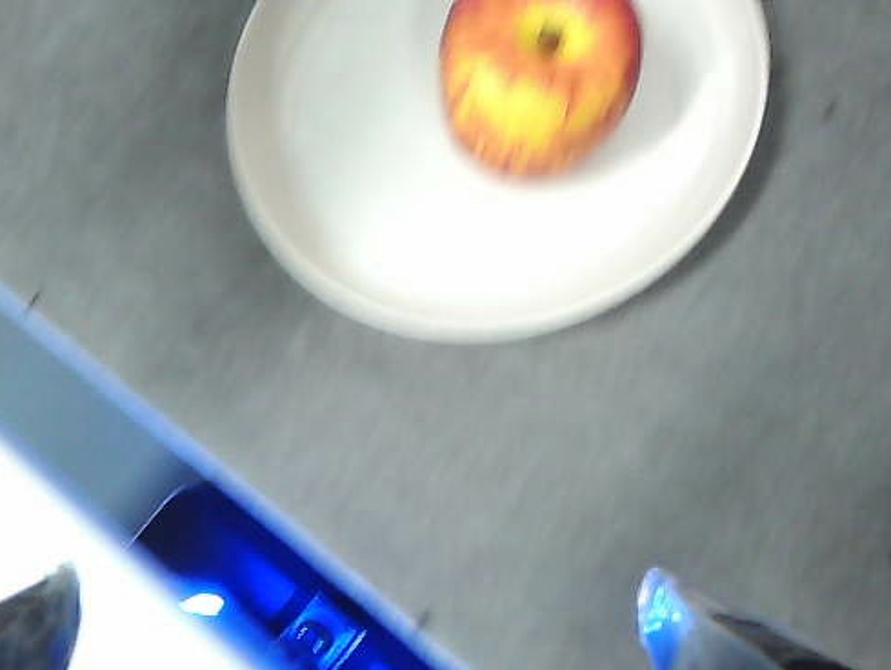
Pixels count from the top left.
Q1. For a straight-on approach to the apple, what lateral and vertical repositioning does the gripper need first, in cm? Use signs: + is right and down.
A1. 5.5, -8.5

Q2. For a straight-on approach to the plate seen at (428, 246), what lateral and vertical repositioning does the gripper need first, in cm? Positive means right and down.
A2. 2.5, -2.4

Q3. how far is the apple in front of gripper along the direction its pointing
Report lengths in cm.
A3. 16.9

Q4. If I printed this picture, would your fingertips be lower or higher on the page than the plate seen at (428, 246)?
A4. lower

